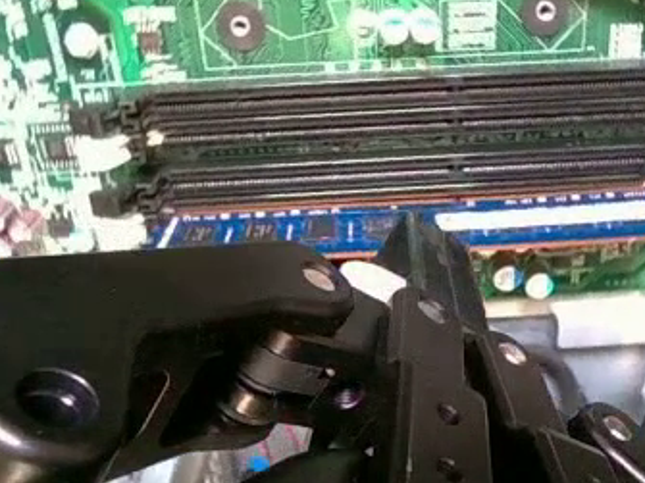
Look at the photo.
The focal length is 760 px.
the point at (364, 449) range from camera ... 9.4 cm
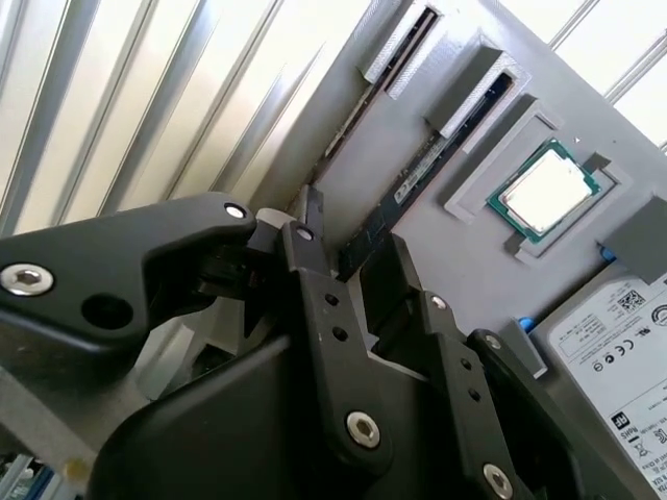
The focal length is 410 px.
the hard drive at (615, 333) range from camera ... 19.2 cm
